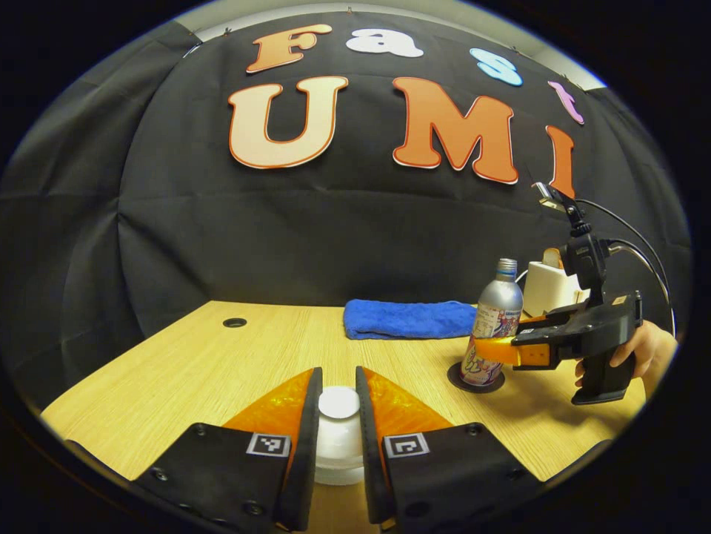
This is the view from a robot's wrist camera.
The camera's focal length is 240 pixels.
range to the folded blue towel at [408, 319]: 498 mm
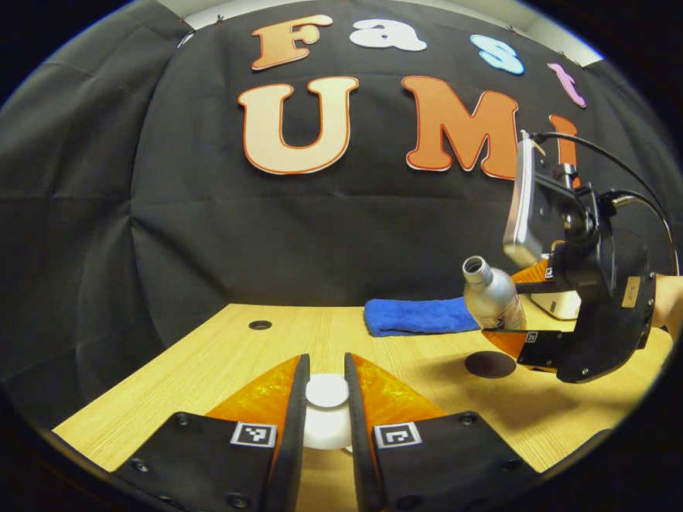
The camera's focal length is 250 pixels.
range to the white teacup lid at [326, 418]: 85 mm
